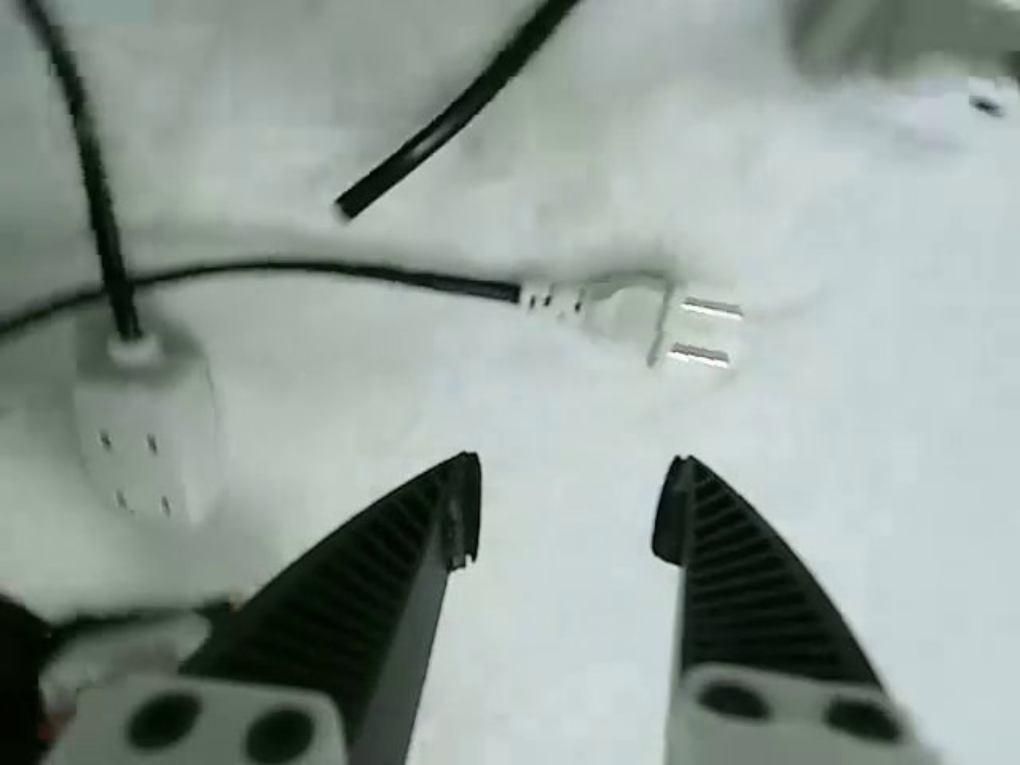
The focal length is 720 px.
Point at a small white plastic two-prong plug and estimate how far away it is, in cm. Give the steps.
Location: (646, 314)
Edge pixels: (545, 283), (735, 350)
Span in the image = √((735 − 545)² + (350 − 283)²) = 201 px
Real span ≈ 5.2 cm
Depth = focal length × real span / span in the image = 720 × 5.2 / 201 = 18.6 cm
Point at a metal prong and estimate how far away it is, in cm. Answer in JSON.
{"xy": [681, 351], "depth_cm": 18.5}
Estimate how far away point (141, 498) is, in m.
0.208
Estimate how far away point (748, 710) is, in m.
0.074
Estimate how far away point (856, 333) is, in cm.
18.2
